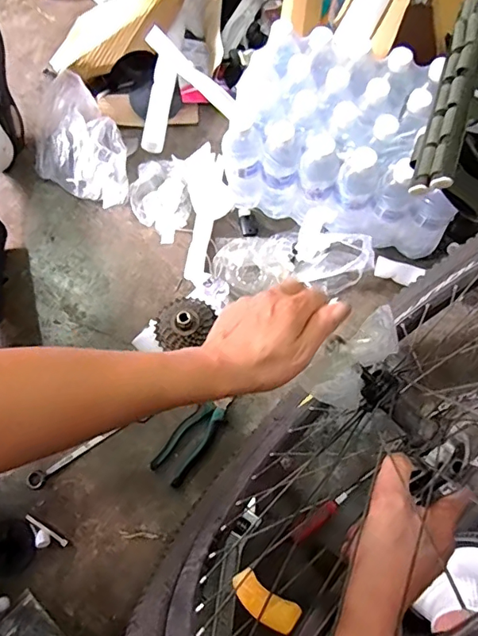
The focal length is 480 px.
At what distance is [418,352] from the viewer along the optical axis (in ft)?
2.72

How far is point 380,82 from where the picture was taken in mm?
713

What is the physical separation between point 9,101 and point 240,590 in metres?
0.89

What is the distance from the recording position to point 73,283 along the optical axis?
0.86 meters

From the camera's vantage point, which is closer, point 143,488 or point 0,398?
point 0,398

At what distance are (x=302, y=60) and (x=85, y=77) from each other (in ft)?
1.45

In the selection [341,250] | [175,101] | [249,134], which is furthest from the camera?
[175,101]

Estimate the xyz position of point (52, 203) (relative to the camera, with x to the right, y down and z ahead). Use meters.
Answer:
(-0.348, -0.214, 0.904)

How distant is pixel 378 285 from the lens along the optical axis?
2.857 ft

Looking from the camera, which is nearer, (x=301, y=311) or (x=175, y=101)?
(x=301, y=311)

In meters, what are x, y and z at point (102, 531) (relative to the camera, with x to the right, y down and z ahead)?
(-0.204, 0.320, 0.725)

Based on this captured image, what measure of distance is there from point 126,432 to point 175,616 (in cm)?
36.5

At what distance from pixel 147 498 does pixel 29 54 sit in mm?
937

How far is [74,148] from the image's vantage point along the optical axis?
859mm

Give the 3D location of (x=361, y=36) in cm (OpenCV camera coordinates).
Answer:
(21.3, -49.1, 84.1)

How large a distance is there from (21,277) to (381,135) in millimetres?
643

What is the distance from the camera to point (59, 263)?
87.2 cm

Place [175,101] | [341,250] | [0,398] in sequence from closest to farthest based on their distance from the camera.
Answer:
[0,398] < [341,250] < [175,101]

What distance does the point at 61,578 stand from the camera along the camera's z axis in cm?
70.7

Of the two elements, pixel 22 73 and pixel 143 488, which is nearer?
pixel 143 488

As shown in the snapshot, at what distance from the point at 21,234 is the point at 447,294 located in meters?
0.73

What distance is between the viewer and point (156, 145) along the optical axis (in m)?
0.92

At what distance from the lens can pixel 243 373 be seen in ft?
1.29
